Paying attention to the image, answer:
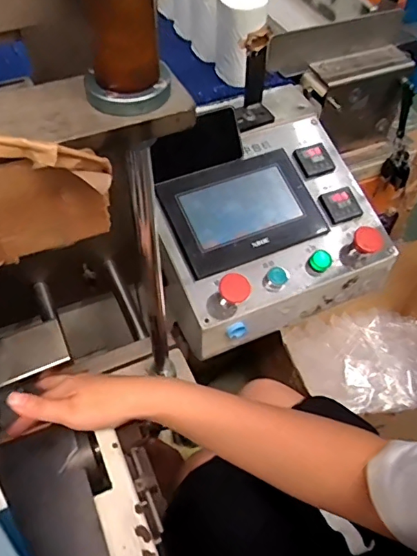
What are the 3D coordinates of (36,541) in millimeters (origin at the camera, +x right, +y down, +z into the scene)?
(-144, 221, 402)

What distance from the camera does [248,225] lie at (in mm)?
672

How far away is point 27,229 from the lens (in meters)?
0.313

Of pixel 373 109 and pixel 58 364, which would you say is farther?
pixel 373 109

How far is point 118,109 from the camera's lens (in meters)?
0.296

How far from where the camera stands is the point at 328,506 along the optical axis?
1.413 feet

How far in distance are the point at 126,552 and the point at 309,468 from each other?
0.172 meters

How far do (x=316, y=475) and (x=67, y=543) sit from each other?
219 mm

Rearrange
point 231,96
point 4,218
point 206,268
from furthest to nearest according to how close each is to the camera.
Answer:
1. point 231,96
2. point 206,268
3. point 4,218

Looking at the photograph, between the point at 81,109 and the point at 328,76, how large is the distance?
2.013 feet

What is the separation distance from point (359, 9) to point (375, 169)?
29.1 centimetres

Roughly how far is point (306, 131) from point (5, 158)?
22.13 inches

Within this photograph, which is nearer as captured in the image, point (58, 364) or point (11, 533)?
point (11, 533)

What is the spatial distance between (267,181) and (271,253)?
113mm

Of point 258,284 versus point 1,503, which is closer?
point 1,503

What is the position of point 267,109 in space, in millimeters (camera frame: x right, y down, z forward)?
(92, -264, 763)

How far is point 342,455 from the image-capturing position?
1.381 ft

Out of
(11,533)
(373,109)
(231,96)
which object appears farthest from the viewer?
(373,109)

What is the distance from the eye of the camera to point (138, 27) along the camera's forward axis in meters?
0.271

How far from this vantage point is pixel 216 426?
1.395 feet

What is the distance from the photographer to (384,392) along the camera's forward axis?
110.3 centimetres

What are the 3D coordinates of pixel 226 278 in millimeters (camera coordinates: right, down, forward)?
(22, 1, 607)

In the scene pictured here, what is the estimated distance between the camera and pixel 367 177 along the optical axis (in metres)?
0.994
